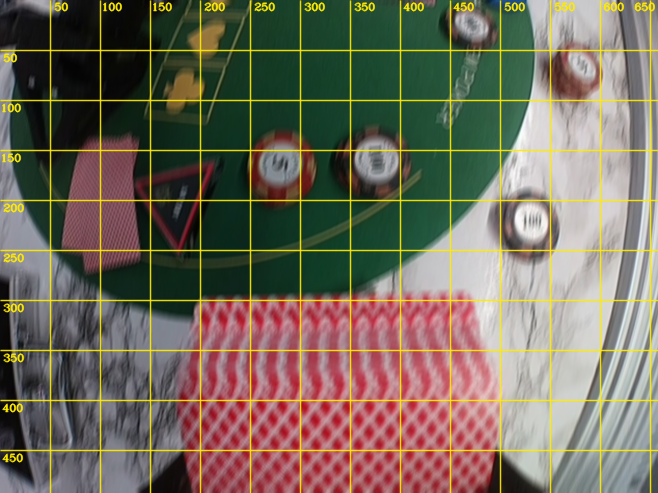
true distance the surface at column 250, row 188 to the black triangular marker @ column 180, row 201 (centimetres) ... 4.7
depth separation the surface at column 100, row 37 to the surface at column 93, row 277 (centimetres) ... 7.9
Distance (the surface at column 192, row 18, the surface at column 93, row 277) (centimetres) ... 21.3
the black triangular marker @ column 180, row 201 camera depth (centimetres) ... 20.7
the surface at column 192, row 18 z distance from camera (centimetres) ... 22.2
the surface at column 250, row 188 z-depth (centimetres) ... 20.9
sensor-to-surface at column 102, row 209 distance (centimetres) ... 21.6
